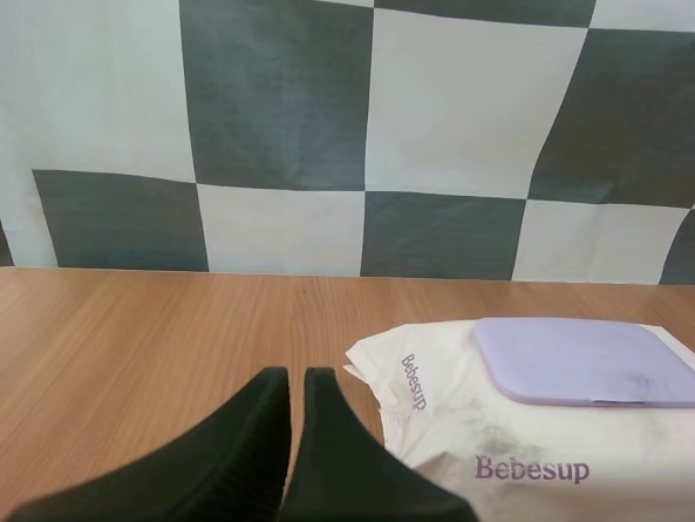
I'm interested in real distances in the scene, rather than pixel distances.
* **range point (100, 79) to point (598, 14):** 38.7 cm
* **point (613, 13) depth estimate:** 32.2 cm
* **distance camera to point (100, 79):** 37.5 cm
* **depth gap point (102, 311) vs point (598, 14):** 6.4 cm
